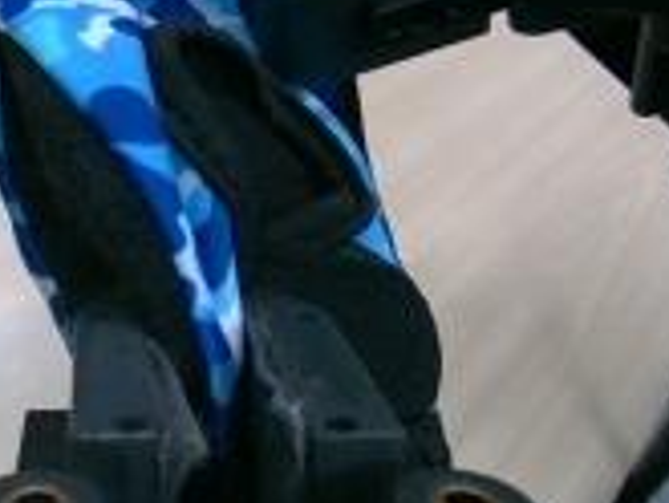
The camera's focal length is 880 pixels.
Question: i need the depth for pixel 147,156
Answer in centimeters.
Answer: about 8.9 centimeters

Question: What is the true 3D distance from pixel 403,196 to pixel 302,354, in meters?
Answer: about 0.281 meters

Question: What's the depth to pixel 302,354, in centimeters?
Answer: about 8.8 centimeters

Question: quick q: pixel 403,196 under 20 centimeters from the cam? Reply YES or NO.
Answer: NO

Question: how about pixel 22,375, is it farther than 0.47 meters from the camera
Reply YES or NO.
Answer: NO

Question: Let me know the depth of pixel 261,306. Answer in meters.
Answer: about 0.098 meters

